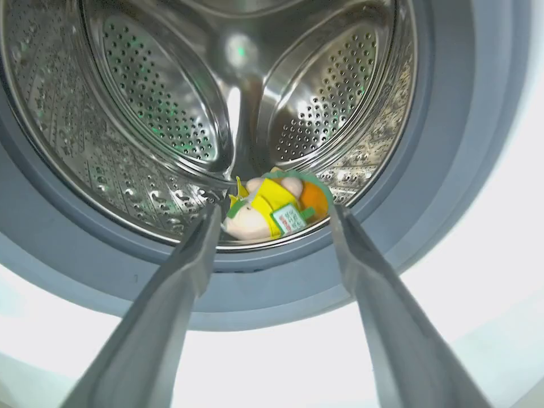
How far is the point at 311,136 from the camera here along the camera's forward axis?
1.766 feet

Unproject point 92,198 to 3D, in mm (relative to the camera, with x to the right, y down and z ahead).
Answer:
(-179, -6, 277)

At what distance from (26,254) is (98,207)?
3.60 inches

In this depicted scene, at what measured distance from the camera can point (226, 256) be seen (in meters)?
0.296

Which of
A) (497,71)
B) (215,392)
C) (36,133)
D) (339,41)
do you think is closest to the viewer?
(497,71)

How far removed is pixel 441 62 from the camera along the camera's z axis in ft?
0.455

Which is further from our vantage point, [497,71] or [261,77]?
[261,77]

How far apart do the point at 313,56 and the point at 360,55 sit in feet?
0.260

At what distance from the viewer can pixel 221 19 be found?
16.19 inches

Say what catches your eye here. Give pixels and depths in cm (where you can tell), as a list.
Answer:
- perforated steel drum [159,113]
- grey gasket [430,170]: 16.6 cm
- plush toy [271,207]: 36.8 cm

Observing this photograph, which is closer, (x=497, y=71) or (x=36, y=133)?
(x=497, y=71)

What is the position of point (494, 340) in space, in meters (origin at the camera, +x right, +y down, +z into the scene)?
(0.200, 0.123, 0.237)

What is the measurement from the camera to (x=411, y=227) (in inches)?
7.11

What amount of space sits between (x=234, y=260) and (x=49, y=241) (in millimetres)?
156

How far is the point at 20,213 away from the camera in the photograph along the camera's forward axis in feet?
0.665

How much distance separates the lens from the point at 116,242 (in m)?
0.268

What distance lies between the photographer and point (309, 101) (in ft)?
1.653

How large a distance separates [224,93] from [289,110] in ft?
0.395
